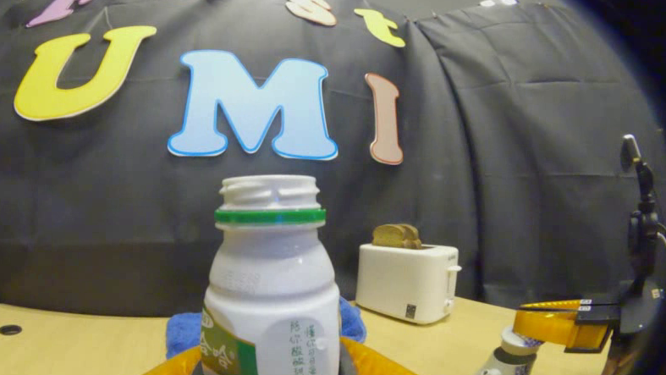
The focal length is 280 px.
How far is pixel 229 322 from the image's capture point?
0.074m

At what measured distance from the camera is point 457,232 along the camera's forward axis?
0.801 meters

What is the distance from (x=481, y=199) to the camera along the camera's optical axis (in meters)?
0.820

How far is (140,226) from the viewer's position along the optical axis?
15.71 inches

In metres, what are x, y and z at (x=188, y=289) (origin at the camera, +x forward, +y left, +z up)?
(0.428, 0.272, -0.219)

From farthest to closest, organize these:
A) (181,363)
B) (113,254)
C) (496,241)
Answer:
1. (496,241)
2. (113,254)
3. (181,363)

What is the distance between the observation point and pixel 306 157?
1.928 feet

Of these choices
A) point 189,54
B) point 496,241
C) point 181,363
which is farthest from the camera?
point 496,241

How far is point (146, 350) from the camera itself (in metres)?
0.272

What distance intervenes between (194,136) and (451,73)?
1.024m

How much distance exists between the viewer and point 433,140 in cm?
86.3

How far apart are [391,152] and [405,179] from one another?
9.8cm

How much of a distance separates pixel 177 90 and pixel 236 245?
546 mm

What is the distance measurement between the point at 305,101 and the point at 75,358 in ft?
2.420

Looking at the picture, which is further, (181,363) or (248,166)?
(248,166)

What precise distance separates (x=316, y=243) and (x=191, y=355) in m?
0.089

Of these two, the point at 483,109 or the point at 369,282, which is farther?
the point at 483,109

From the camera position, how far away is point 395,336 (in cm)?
41.2

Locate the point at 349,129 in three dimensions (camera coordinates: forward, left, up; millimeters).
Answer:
(676, -47, 168)

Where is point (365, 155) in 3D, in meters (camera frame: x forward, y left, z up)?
(0.690, -0.084, 0.094)

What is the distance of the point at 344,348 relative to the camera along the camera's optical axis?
0.111 metres

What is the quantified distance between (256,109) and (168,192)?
270 mm

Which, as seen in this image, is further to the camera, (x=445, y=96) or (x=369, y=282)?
(x=445, y=96)
